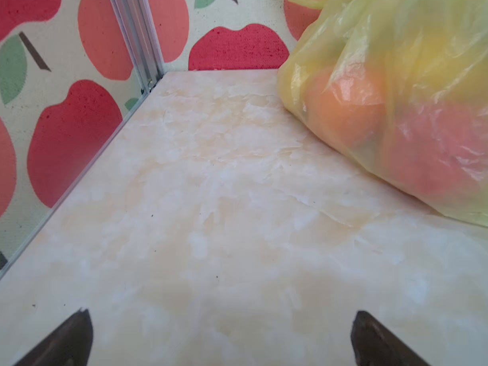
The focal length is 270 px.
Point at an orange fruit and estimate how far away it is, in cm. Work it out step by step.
Position in the image: (344, 102)
Edge pixels: (305, 108), (384, 105)
Span in the image = √((384 - 305)² + (108 - 105)²) = 79 px
True span ≈ 6.5 cm
Depth = focal length × true span / span in the image = 270 × 6.5 / 79 = 22.2 cm
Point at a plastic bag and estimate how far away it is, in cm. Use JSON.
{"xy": [445, 72], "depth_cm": 16.5}
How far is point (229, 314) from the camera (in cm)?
17.4
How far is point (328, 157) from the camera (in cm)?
26.1
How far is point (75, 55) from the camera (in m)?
0.36
